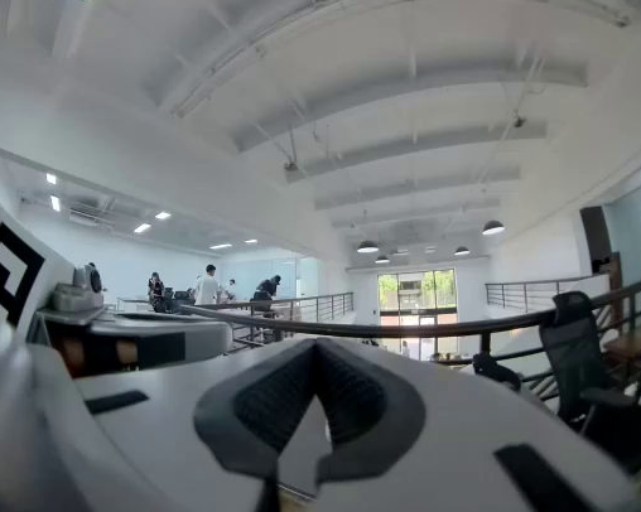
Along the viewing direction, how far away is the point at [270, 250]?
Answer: 644 centimeters
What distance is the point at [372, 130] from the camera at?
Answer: 301 centimeters
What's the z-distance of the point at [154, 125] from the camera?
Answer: 163 centimeters
